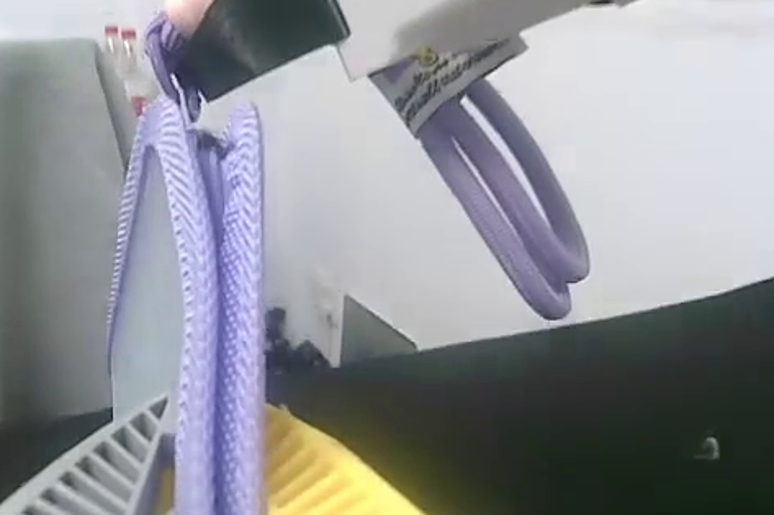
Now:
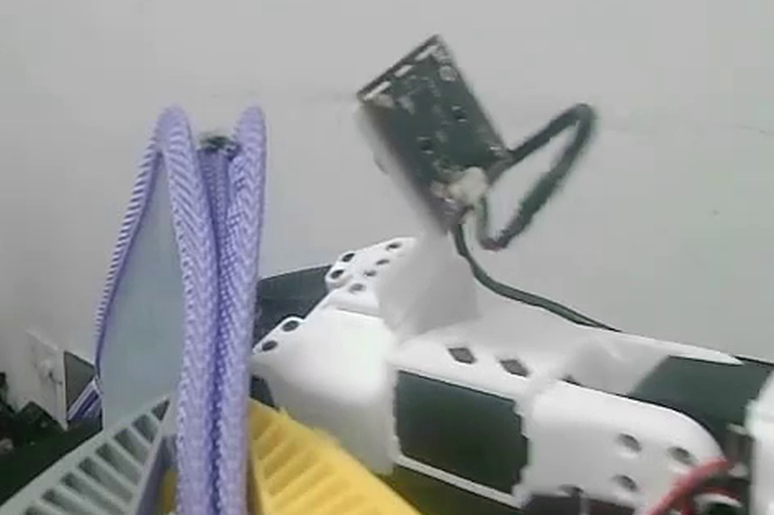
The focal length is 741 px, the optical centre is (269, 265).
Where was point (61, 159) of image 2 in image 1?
[366, 101]
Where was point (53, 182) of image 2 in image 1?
[355, 125]
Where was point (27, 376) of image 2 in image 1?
[306, 316]
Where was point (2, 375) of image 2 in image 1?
[282, 311]
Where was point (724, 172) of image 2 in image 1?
out of view
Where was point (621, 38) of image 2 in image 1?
out of view
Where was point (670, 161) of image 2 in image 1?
out of view
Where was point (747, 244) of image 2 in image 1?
out of view
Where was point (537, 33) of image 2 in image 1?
out of view
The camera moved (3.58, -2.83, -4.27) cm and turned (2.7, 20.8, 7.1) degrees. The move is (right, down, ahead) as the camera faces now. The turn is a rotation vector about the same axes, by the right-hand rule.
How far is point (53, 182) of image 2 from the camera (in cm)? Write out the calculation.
In image 1: (355, 125)
Lens distortion: small
With the camera's turn undone = (355, 125) rotated by (-2.7, -20.8, -7.1) degrees = (66, 165)
Parallax in y = 165 - 182 = -17 px
Pixels from centre = 165 - 265 = -100 px
Depth = (focal length × move down - pixels from centre × move ahead) / parallax = (741 × (-2.83) - (-100) × (-4.27)) / (-17) = (-2097.03 - 427) / (-17) = -2524.03 / (-17) = 148.5 cm
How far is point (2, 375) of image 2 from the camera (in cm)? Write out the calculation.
In image 1: (282, 311)
Lens distortion: small
With the camera's turn undone = (282, 311) rotated by (-2.7, -20.8, -7.1) degrees = (11, 366)
Parallax in x = 11 - 2 = 9 px, too small to triangulate
Estimated depth ≈ 187.1 cm
